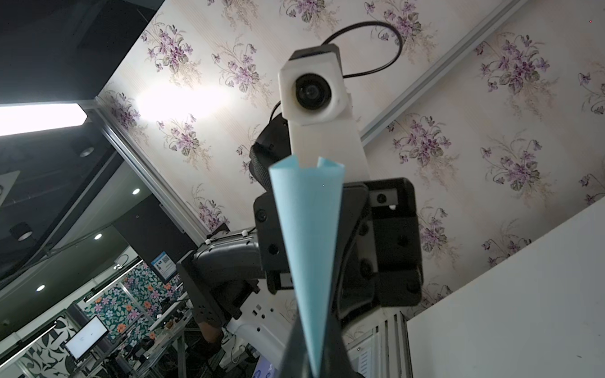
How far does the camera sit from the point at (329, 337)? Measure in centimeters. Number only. 8.4
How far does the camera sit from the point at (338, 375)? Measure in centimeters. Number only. 7.4
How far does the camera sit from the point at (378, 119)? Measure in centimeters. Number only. 66.3
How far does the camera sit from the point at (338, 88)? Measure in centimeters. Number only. 17.7
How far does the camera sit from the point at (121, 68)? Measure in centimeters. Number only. 77.4
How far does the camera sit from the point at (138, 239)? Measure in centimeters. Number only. 91.0
